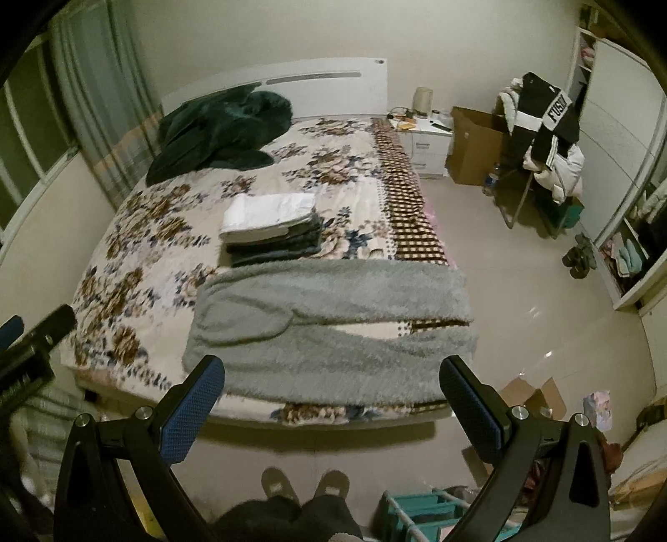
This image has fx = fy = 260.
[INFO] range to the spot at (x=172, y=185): 1.22 metres
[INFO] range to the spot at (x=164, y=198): 1.15 metres
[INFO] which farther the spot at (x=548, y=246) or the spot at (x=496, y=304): the spot at (x=548, y=246)
